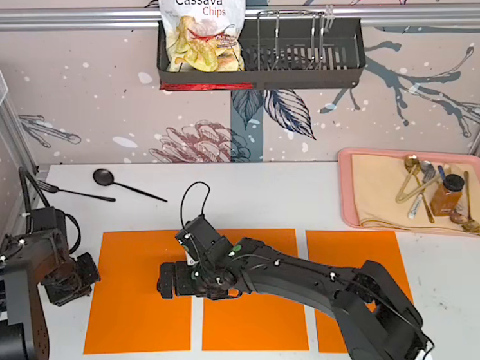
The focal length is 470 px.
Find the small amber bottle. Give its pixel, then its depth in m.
(445, 199), 1.069 m
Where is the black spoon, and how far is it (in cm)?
(103, 176), 118.7 cm
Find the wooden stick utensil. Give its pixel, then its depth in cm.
(468, 216), 110.6 cm
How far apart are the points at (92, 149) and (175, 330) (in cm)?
56.3
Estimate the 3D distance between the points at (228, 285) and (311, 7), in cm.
61.0
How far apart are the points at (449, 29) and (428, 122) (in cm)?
25.5
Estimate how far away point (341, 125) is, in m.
1.208
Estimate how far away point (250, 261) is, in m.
0.715
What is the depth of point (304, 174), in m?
1.222
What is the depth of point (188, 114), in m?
1.178
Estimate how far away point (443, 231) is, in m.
1.068
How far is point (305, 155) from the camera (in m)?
1.263
